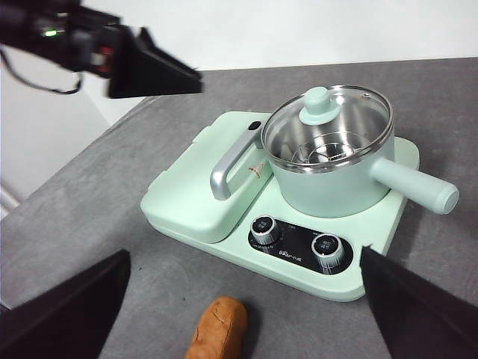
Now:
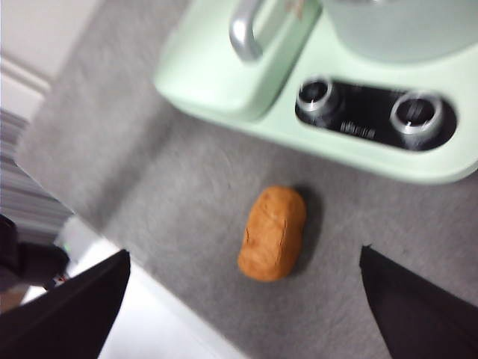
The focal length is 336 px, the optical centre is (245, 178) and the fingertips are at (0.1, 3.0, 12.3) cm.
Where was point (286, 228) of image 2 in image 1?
[231, 330]
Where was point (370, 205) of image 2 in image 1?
[297, 320]
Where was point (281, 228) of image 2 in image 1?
[227, 329]
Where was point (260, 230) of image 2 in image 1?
[208, 330]
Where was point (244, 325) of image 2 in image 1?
out of view
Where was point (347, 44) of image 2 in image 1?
[288, 198]
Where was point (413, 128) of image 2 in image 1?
[325, 256]
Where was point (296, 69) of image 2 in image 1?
[252, 210]
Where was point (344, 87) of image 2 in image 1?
[283, 225]
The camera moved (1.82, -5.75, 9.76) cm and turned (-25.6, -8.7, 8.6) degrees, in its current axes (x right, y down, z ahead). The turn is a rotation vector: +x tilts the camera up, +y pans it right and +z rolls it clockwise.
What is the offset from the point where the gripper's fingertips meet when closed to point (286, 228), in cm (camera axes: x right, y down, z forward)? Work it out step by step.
Same point in image 1: (231, 330)
Lens distortion: small
With the camera's turn undone = (231, 330) rotated by (25.6, 8.7, -8.6) degrees = (292, 168)
Parallax in y = 168 - 228 = -60 px
Pixels from centre = 168 - 178 = -10 px
Depth = (focal length * move down - pixels from centre * move ahead) / parallax = (336 * (-5.75) - (-10) * 9.76) / (-60) = (-1932 - (-97.6)) / (-60) = -1834.4 / (-60) = 30.6 cm
Right of the camera = (x - centre x) * depth / focal length = (286 - 245) * 30.6 / 336 = 3.7 cm
Down from the camera = (y - centre y) * depth / focal length = (228 - 178) * 30.6 / 336 = 4.6 cm
From the fingertips = (right, down, depth) - fingertips = (3.7, 4.6, 30.6) - (0.1, 3.0, 12.3) = (3.6, 1.6, 18.3) cm
If I closed now, would that point be between the fingertips? no
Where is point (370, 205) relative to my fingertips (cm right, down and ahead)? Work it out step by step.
Same point in image 1: (297, 320)
Lens distortion: small
With the camera's turn undone = (297, 320) rotated by (25.6, 8.7, -8.6) degrees = (355, 152)
Parallax in y = 152 - 205 = -53 px
Pixels from centre = 152 - 178 = -26 px
Depth = (focal length * move down - pixels from centre * move ahead) / parallax = (336 * (-5.75) - (-26) * 9.76) / (-53) = (-1932 - (-253.76)) / (-53) = -1678.24 / (-53) = 31.7 cm
Right of the camera = (x - centre x) * depth / focal length = (370 - 245) * 31.7 / 336 = 11.8 cm
Down from the camera = (y - centre y) * depth / focal length = (205 - 178) * 31.7 / 336 = 2.5 cm
From the fingertips = (right, down, depth) - fingertips = (11.8, 2.5, 31.7) - (0.1, 3.0, 12.3) = (11.7, -0.5, 19.4) cm
If I closed now, would that point be between the fingertips? no
